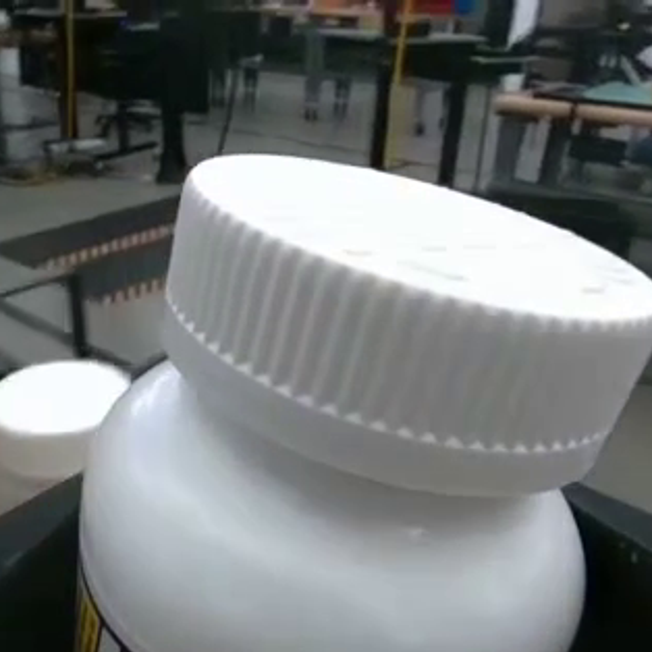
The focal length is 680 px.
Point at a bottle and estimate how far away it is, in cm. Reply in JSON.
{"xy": [331, 549], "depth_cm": 6.8}
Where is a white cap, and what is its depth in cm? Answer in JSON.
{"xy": [48, 403], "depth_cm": 23.0}
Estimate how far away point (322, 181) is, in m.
0.081
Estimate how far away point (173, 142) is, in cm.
409.7
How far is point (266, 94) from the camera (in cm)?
568.7
